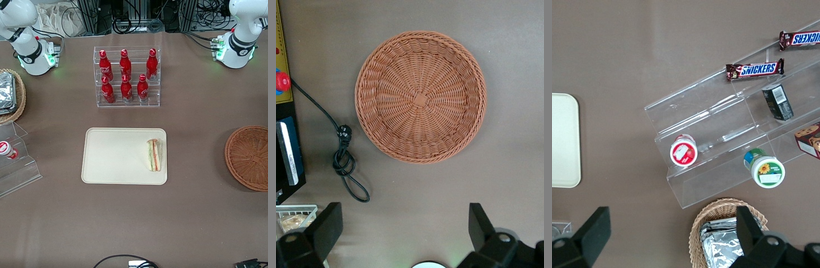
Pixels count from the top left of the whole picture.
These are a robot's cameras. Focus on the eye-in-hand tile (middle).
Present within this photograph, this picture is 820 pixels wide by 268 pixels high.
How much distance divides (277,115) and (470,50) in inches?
18.07

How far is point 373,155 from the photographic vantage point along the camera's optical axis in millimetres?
587

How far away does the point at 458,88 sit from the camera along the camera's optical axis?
0.50m

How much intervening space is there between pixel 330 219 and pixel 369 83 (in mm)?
412

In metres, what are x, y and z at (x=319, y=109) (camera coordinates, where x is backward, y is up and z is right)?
(-0.569, 0.062, -0.231)

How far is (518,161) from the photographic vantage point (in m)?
0.55

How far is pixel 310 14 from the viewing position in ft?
1.68

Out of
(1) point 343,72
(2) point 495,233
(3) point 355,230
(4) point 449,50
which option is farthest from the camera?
(3) point 355,230

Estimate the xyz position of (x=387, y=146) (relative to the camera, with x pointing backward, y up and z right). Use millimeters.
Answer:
(-528, -29, -54)

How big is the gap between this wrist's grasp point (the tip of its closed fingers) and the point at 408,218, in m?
0.50

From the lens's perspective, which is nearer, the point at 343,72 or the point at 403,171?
the point at 343,72

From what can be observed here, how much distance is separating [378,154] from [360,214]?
201 millimetres

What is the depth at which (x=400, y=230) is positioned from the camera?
64.1 centimetres

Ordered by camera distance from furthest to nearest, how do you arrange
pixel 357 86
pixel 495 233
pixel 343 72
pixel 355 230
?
1. pixel 355 230
2. pixel 343 72
3. pixel 357 86
4. pixel 495 233

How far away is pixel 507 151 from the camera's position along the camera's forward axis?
21.36 inches

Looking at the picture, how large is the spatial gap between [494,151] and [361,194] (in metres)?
0.38

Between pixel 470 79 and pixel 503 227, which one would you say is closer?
pixel 470 79

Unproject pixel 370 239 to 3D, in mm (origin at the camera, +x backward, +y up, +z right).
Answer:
(-661, -321, -119)

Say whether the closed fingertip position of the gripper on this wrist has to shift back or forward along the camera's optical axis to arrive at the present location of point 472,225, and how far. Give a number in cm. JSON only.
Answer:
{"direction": "back", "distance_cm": 3.0}

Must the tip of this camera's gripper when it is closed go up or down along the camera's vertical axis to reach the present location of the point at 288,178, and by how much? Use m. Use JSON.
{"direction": "down", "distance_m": 0.047}

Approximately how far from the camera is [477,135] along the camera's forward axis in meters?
0.54

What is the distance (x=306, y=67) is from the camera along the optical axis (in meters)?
0.54

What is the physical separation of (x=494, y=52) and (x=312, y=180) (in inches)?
22.89

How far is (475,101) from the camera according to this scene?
47.7 centimetres

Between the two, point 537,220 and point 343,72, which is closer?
point 343,72

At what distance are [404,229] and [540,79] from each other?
1.790 ft

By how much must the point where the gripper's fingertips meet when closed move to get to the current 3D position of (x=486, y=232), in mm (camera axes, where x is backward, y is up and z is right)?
(53, 3, 42)
